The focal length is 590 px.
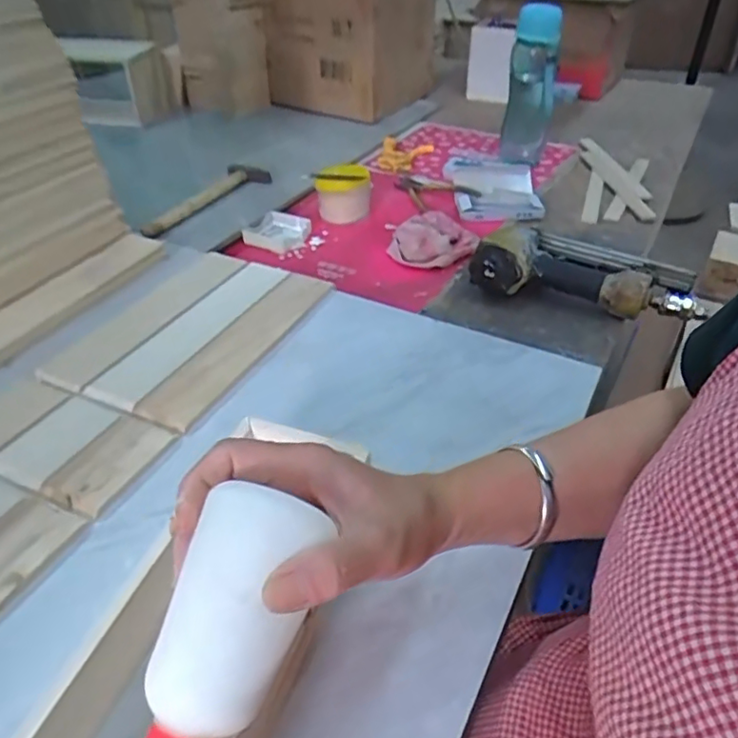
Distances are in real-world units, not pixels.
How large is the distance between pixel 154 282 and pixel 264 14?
73.5cm

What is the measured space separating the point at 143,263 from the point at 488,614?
56.7cm

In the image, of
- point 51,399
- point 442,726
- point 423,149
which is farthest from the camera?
point 423,149

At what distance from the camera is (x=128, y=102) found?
136.1 centimetres

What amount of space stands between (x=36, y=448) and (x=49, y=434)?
0.053ft

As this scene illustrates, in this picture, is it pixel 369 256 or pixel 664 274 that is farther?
pixel 369 256

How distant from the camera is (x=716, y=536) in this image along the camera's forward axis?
0.738ft

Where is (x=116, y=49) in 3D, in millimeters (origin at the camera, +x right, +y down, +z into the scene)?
(-485, -613, 1155)

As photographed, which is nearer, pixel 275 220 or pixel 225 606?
pixel 225 606

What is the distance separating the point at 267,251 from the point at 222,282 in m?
0.140

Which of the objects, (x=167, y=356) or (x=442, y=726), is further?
(x=167, y=356)

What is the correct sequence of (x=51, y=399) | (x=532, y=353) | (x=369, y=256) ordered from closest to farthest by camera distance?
(x=51, y=399), (x=532, y=353), (x=369, y=256)

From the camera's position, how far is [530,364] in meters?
0.590

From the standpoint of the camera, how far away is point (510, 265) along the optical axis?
66.4 cm

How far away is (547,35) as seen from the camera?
89.8 cm

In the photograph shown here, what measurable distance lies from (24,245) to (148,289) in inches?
5.31

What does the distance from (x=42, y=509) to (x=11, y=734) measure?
156mm

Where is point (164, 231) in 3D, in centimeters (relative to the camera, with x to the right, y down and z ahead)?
(-27.5, -18.4, 80.1)

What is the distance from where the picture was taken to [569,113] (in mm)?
1336

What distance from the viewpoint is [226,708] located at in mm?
237

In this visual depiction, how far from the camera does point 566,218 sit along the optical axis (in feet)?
2.846

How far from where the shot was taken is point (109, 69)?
1.251 meters

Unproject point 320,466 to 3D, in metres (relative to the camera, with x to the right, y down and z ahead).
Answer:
(-0.024, 0.048, 0.293)
